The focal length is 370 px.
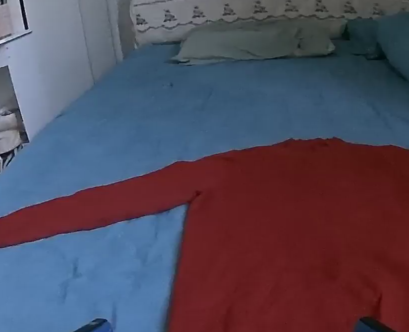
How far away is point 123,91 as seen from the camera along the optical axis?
122.4cm

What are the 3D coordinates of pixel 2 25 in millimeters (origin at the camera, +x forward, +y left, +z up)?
(1135, 722, 538)

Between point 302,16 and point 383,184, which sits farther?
point 302,16

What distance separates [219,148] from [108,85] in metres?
0.712

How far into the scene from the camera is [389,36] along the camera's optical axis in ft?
4.327

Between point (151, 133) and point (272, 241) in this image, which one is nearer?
point (272, 241)

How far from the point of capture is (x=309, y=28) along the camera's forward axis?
1566mm

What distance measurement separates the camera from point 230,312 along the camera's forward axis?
0.395m

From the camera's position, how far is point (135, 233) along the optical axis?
55.0cm

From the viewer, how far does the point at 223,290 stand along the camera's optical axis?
42.6 cm

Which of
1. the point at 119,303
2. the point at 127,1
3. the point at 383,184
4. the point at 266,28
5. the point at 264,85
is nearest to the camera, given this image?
the point at 119,303

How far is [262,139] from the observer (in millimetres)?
785

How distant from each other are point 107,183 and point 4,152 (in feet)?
2.428

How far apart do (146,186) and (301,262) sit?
31.8 cm

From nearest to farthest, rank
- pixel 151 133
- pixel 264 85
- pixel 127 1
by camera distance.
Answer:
1. pixel 151 133
2. pixel 264 85
3. pixel 127 1

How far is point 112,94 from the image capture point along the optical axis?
1217 millimetres

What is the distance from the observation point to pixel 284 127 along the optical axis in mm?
835

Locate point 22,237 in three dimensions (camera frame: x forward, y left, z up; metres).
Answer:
(0.567, 0.308, -0.107)

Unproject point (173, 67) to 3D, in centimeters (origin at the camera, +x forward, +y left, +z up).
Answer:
(145.6, 12.5, 40.1)

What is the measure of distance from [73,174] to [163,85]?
0.587 meters

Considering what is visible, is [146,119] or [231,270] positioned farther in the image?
[146,119]

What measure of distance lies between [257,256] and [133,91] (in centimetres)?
88.9

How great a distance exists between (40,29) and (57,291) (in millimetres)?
1188
